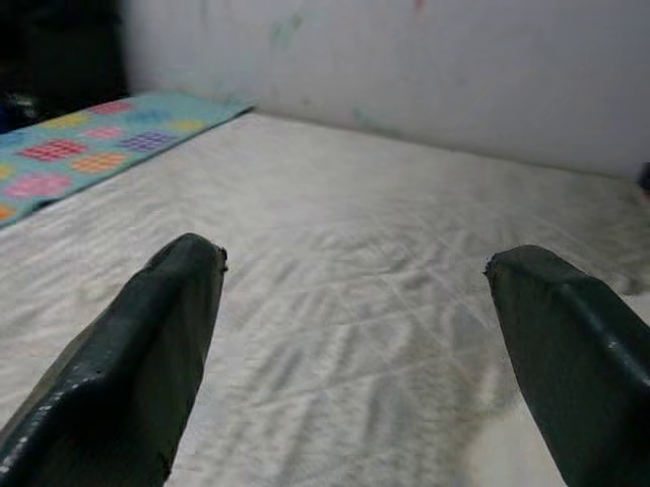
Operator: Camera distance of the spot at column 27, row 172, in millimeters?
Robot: 926
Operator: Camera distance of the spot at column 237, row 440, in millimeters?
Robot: 427
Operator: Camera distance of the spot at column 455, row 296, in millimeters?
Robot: 645
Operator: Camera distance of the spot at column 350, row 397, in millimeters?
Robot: 479
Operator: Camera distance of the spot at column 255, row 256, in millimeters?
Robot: 705
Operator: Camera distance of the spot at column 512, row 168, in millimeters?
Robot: 1088
